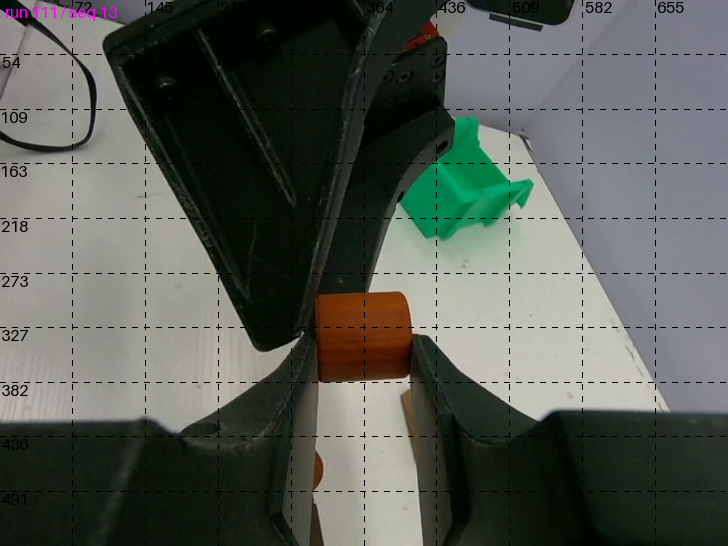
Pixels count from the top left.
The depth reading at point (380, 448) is 14 in.
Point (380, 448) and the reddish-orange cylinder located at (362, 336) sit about 9 in from each other.
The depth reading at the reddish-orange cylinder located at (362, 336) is 5 in.
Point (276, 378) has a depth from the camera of 4 in.
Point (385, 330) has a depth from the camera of 5 in.
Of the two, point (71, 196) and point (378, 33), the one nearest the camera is point (378, 33).
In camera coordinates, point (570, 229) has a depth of 27 in.
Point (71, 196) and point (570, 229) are 25 in apart.
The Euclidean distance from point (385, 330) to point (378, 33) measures 3 in.
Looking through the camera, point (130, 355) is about 12 in away.
